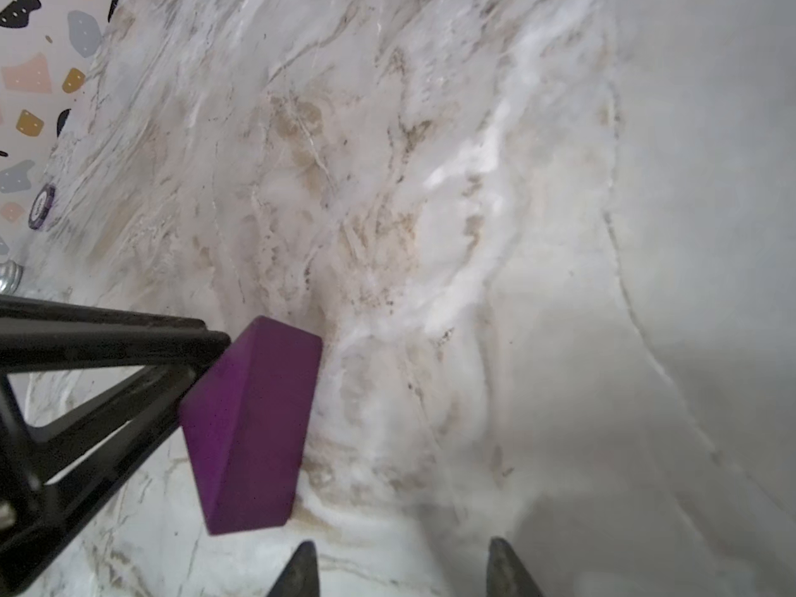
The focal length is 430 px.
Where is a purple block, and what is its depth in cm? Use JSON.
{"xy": [251, 424], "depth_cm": 12.4}
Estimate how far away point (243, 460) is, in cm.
12.2
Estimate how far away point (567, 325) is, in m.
0.104
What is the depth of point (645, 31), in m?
0.112
